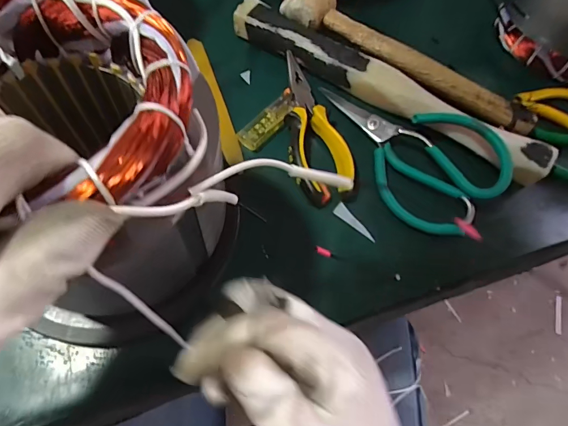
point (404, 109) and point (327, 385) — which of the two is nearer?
point (327, 385)

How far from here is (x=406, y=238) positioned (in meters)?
0.324

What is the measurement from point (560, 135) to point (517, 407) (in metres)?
0.952

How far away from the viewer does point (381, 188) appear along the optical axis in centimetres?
34.1

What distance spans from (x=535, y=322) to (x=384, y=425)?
1.270 m

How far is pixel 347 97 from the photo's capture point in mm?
387

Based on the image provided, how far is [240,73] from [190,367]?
0.304m

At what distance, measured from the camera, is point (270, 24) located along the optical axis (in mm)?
374

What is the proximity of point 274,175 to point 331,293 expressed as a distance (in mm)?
108

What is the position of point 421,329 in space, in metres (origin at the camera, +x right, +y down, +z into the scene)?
(0.395, 0.337, 1.114)

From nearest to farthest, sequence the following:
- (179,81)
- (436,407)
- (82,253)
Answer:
(82,253) → (179,81) → (436,407)

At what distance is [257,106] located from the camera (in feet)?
1.211

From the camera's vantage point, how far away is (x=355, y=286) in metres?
0.304

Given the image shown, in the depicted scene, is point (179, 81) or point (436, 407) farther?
point (436, 407)

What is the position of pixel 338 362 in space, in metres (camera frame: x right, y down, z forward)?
(0.025, 0.068, 0.173)

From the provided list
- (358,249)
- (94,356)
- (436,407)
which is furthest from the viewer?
(436,407)

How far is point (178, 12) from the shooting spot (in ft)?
1.325

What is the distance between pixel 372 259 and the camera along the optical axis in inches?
12.45

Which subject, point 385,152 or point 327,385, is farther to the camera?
point 385,152

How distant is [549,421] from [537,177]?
3.337 feet

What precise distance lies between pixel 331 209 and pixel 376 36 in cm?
18.7

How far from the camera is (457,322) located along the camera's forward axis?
113.4 cm

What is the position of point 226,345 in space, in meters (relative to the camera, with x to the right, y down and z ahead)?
(-0.025, 0.058, 0.165)
